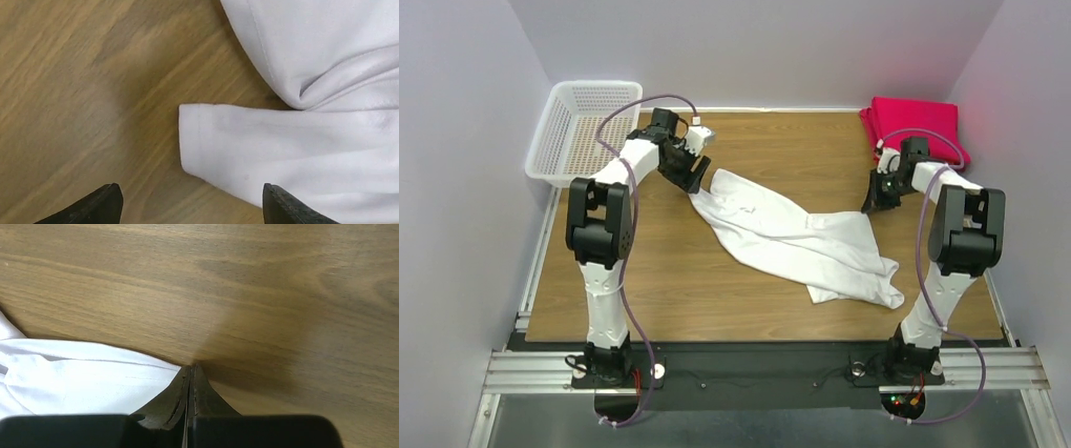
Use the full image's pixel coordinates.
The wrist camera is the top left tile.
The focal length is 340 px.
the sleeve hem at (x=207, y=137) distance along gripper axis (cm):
3.6
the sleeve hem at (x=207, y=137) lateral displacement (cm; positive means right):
+0.8
